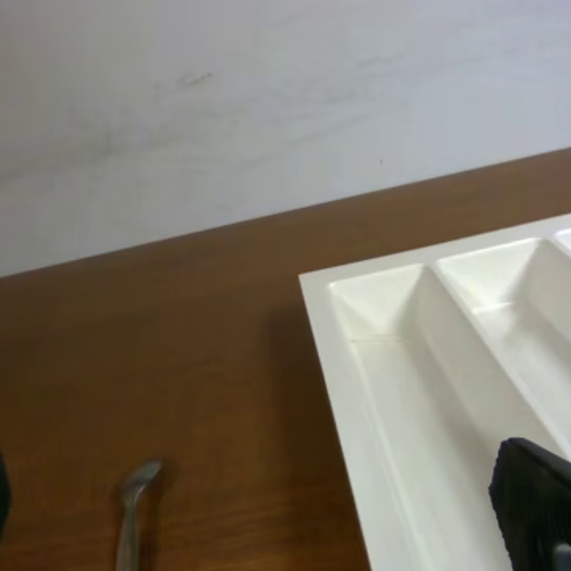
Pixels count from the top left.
remaining fingertip advance to the utensil at pixel (134, 484)?
(a) 0.04 m (b) 0.08 m (c) 0.02 m (d) 0.16 m
d
Horizontal alignment with the utensil at pixel (134, 484) requires moving which way, left or right?
(a) right (b) left
b
Looking at the wrist camera feed, what's the up/down separation between the utensil at pixel (134, 484) and the gripper's pointing line?
(a) up 0.17 m (b) down 0.17 m
b
